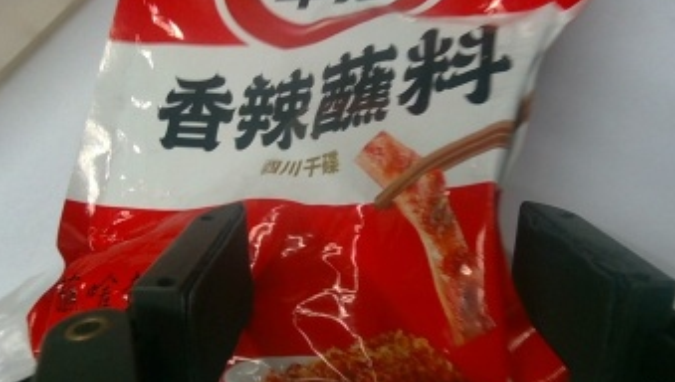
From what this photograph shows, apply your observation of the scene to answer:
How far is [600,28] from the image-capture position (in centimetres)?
13.2

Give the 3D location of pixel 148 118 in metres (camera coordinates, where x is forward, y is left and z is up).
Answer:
(0.147, 0.064, 0.024)

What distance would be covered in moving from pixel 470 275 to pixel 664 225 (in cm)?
6.2

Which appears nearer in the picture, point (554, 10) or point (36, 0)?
point (554, 10)

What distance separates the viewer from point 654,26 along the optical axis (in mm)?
127

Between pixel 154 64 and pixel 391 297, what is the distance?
4.95 inches

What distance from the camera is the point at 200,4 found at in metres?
0.157

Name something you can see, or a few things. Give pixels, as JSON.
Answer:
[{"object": "packet", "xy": [323, 112]}]

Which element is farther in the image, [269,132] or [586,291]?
[269,132]

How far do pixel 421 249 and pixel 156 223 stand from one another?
0.078 metres

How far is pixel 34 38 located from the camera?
0.647 ft

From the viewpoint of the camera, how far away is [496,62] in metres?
0.095

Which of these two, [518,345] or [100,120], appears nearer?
[518,345]

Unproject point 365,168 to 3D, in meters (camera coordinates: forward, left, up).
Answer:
(0.096, -0.006, 0.005)

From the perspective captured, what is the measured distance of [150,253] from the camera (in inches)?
3.99

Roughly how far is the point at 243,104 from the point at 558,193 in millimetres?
94

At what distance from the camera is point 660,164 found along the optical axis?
11.2cm

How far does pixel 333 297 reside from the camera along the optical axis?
8.6cm
